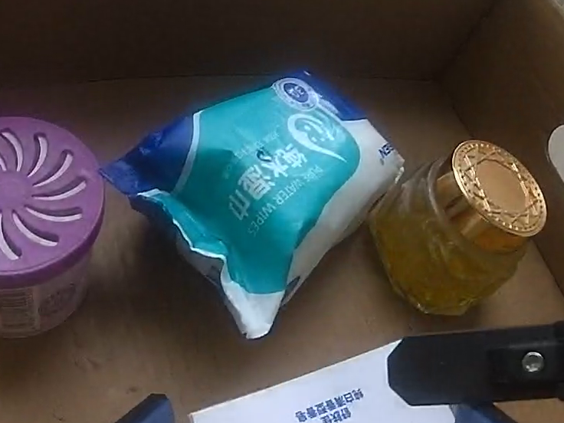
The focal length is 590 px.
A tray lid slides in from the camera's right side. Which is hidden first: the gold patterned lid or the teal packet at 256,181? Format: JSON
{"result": "the gold patterned lid"}

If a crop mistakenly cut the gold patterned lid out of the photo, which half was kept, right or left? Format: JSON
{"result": "left"}

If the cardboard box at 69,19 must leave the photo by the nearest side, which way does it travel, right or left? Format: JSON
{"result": "left"}

